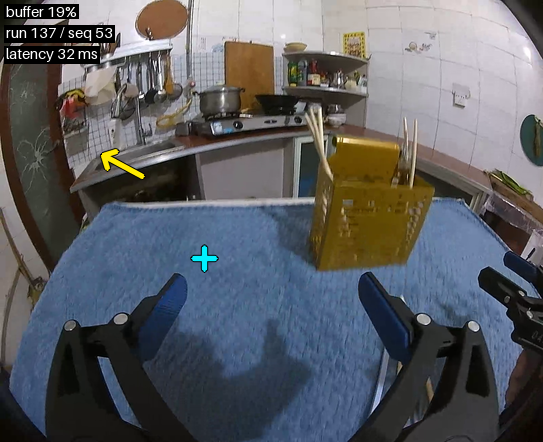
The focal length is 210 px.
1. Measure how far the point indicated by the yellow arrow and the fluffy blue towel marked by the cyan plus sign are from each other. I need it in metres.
Around 1.254 m, point to point.
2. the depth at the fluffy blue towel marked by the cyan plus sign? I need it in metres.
That's 0.291 m.
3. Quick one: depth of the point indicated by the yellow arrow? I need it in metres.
It's about 0.965 m away.
